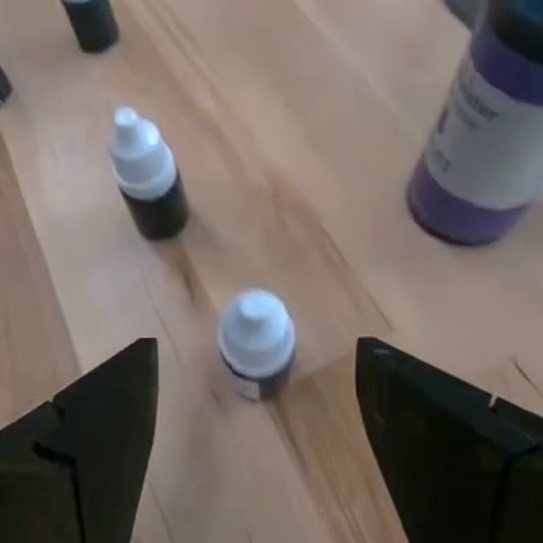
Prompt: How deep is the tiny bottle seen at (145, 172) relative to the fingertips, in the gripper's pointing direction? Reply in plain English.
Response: About 0.037 m, forward only.

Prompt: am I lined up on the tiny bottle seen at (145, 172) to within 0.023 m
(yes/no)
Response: No

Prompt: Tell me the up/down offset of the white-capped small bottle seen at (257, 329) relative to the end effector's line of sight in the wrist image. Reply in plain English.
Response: Offset is 0.010 m up.

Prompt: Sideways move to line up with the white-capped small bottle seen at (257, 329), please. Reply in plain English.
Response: Roughly 0.002 m to the left for the white-capped small bottle seen at (257, 329).

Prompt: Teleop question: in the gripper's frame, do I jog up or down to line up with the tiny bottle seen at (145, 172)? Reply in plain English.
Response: For pointing at the tiny bottle seen at (145, 172), the required vertical shift in the tool frame is up.

